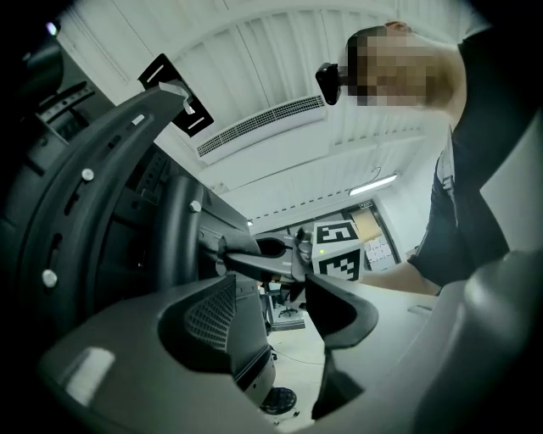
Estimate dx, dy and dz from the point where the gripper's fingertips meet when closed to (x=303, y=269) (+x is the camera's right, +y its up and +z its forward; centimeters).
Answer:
(3.1, -1.5, 3.9)

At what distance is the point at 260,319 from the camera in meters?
0.397

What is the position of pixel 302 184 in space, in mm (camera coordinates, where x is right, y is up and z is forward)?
(631, 600, 2535)

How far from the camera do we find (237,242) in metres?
0.181

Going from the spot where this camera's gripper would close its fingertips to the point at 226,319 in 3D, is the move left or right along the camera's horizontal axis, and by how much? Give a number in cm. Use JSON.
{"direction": "left", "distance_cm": 3.9}

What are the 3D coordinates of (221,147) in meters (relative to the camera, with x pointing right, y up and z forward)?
(-0.513, 0.683, 1.195)

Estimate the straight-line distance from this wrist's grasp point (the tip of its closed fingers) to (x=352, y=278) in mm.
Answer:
98

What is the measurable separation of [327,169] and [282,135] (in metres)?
1.395

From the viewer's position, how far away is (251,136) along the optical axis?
118.0 centimetres

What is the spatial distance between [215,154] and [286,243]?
1.409m

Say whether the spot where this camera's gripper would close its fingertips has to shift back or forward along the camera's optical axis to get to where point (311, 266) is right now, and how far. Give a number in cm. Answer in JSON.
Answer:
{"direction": "forward", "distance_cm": 3.6}

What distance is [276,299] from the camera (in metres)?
3.207

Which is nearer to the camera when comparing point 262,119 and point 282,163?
point 262,119

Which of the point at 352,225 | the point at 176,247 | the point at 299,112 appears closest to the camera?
the point at 176,247

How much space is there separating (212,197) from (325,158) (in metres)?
1.821

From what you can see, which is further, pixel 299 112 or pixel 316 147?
pixel 316 147

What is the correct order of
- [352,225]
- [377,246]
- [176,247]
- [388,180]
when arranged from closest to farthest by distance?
[176,247]
[352,225]
[388,180]
[377,246]

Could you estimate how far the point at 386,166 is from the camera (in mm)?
2300

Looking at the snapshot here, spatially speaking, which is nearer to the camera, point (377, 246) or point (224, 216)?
point (224, 216)

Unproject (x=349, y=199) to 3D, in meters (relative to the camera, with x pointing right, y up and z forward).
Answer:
(2.086, 0.376, 3.090)

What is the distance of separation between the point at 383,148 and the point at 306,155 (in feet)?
5.841

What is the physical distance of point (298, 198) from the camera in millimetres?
3028

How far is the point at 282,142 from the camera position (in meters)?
1.298

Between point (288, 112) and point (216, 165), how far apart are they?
97.6 cm

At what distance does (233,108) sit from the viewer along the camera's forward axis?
43.39 inches

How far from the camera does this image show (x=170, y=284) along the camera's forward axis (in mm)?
95

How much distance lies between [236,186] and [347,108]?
1.869 meters
